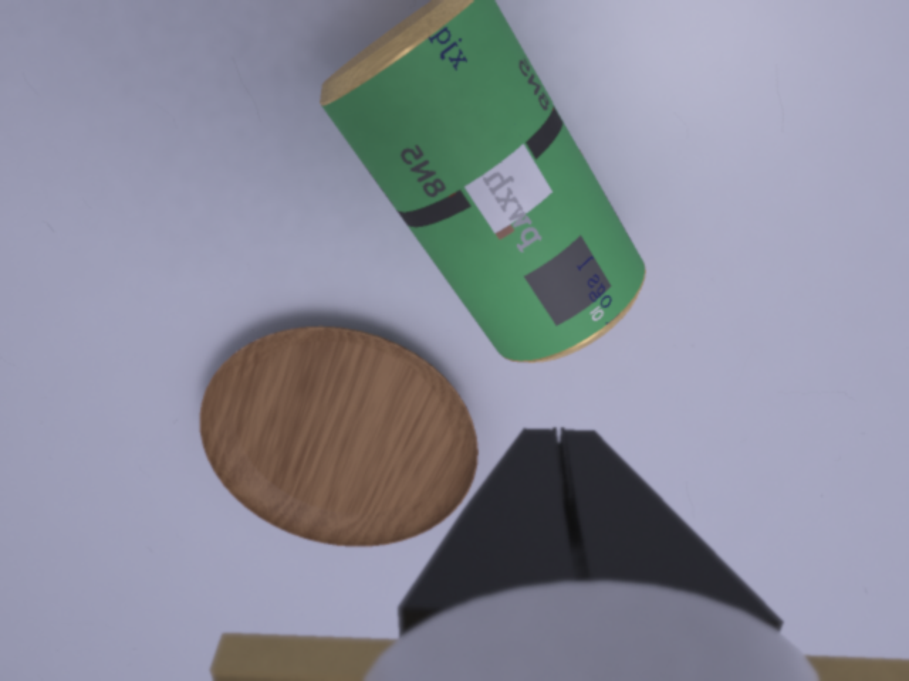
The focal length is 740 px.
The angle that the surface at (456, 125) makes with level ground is 15°.
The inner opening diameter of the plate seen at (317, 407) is 13.5 cm.
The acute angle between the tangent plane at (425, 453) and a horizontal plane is 0°.
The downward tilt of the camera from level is 58°.
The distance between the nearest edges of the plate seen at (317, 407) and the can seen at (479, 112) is 4.1 cm.
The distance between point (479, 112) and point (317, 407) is 18.8 cm.
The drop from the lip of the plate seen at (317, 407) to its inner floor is 1.1 cm.
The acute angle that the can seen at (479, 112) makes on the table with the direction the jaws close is 57°.
